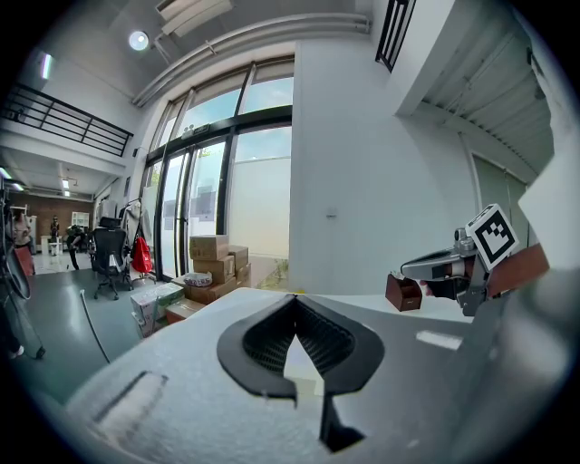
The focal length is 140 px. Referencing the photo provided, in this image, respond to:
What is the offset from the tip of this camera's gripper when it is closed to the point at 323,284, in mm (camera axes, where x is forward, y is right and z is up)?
(1047, 277, -449)

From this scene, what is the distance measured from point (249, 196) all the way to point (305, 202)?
796 mm

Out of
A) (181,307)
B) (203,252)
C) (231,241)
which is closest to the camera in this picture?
(181,307)

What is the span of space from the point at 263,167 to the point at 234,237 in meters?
0.97

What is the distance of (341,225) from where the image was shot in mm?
1146

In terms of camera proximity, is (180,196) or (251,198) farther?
(180,196)

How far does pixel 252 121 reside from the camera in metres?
1.58

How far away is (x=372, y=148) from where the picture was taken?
3.613 feet

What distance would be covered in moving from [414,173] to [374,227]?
2.358ft

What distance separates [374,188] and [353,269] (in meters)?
0.74

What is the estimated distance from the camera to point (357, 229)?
3.675ft

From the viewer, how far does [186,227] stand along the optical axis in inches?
69.78

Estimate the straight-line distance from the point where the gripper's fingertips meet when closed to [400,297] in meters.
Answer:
0.58

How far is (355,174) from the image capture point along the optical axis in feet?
3.71

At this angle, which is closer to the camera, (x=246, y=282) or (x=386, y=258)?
(x=386, y=258)

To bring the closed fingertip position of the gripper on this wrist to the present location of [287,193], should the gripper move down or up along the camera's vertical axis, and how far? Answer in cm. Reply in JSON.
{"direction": "up", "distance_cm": 44.8}

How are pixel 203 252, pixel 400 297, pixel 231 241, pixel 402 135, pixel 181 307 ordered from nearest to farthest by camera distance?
1. pixel 400 297
2. pixel 181 307
3. pixel 203 252
4. pixel 402 135
5. pixel 231 241

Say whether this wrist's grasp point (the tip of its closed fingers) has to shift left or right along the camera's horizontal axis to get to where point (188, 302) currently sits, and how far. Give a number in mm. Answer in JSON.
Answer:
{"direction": "left", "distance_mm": 675}

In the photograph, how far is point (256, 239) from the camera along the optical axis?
1.59m

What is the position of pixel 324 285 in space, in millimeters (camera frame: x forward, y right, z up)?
(1155, 293, -511)

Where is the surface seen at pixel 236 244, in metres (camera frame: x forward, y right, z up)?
(1.648, -0.694, -0.205)

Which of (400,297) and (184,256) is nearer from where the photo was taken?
(400,297)

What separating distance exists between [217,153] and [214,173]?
0.34m

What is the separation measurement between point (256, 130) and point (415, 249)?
2.40 meters

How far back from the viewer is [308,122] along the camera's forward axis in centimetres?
121.6

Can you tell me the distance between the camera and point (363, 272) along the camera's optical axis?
1098 mm

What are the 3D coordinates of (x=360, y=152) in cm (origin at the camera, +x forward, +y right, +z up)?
(112.4, 64.4, 71.4)
